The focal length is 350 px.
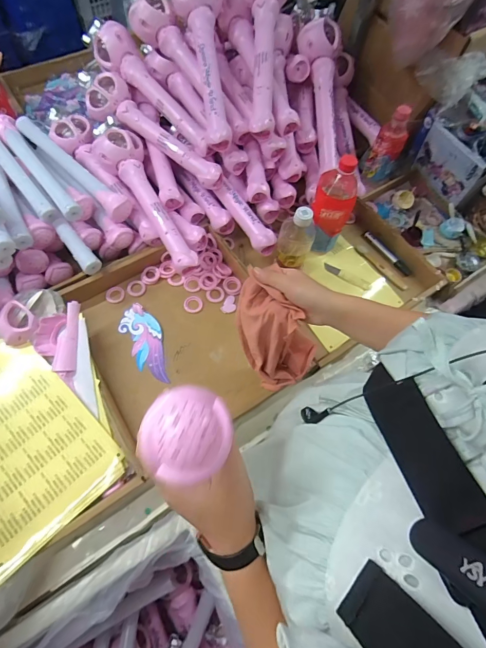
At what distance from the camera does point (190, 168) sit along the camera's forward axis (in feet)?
2.21

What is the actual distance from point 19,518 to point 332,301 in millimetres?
530

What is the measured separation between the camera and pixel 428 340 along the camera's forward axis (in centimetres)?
23.8

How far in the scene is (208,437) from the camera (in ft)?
0.68

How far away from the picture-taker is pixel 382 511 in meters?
0.22

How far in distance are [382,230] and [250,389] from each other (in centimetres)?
47.4

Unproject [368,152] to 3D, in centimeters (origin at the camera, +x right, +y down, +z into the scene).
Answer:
(31.0, -42.8, 86.1)

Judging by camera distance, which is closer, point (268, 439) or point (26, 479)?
point (268, 439)

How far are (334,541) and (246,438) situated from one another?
1.321ft

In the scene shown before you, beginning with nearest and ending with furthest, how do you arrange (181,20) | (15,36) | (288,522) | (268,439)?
(288,522), (268,439), (181,20), (15,36)

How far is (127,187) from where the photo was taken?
0.68m

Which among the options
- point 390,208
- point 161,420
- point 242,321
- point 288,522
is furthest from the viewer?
point 390,208

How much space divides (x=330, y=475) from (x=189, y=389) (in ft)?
0.40

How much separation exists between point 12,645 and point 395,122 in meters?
1.08

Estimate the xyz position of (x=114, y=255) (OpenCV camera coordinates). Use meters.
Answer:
(-0.262, -0.140, 0.687)

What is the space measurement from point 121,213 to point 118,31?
0.36m

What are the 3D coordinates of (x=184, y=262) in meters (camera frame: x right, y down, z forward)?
(-0.109, -0.113, 0.627)

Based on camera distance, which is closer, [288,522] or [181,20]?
[288,522]

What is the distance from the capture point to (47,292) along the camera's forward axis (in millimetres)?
619

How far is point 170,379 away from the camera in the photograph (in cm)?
65.4

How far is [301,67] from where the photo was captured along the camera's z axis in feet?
2.30

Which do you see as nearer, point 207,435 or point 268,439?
point 207,435

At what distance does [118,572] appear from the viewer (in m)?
0.51
